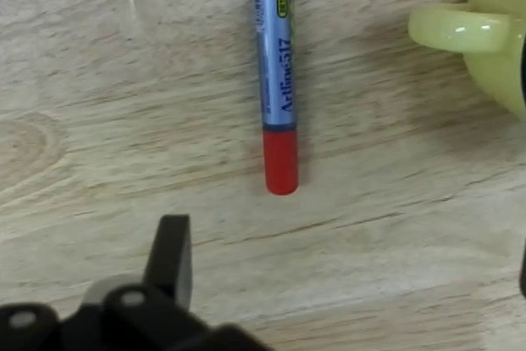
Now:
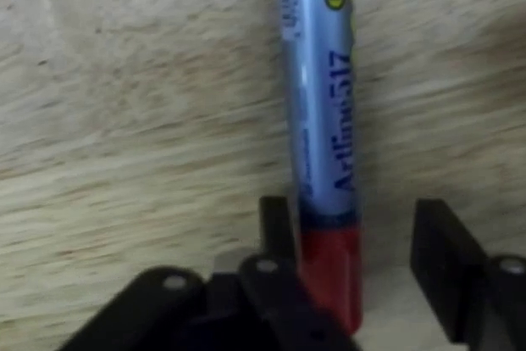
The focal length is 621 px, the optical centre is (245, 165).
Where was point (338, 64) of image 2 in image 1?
[283, 45]
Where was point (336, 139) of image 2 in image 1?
[282, 84]
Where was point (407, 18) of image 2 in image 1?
[324, 20]
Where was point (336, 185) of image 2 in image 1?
[282, 108]
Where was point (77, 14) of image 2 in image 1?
[149, 14]
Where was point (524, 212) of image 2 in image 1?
[390, 129]
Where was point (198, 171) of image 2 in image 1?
[210, 101]
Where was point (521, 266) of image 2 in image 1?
on the gripper
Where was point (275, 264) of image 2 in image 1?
on the gripper
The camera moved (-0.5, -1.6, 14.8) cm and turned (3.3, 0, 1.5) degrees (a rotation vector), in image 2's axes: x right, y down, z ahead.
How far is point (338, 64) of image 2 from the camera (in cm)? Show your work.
In image 1: (283, 45)
Lens distortion: small
Without the rotation = (283, 45) rotated by (-3.3, 0, -1.5) degrees = (280, 81)
Shift in x = 280 − 338 = -58 px
Pixels from centre = 280 − 245 = 35 px
Depth = (focal length × move right − pixels from centre × move ahead) / shift = (621 × (-0.5) − 35 × 14.8) / (-58) = (-310.5 − 518) / (-58) = -828.5 / (-58) = 14.3 cm
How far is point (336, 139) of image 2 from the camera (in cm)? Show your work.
In image 1: (282, 84)
Lens distortion: small
Without the rotation = (282, 84) rotated by (-3.3, 0, -1.5) degrees = (280, 119)
Shift in x = 280 − 336 = -56 px
Pixels from centre = 280 − 245 = 35 px
Depth = (focal length × move right − pixels from centre × move ahead) / shift = (621 × (-0.5) − 35 × 14.8) / (-56) = (-310.5 − 518) / (-56) = -828.5 / (-56) = 14.8 cm
